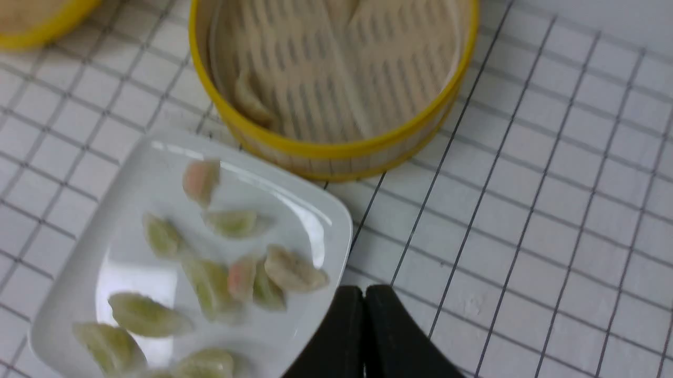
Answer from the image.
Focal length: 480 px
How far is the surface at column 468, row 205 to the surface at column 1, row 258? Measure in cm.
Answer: Approx. 43.8 centimetres
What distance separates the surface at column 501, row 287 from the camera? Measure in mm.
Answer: Approx. 434 millimetres
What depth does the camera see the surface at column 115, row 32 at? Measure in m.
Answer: Approx. 0.487 metres
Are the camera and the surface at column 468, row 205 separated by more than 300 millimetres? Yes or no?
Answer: Yes
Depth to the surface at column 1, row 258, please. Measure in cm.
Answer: Approx. 44.1 centimetres
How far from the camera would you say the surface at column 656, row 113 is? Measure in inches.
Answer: Approx. 18.8 inches
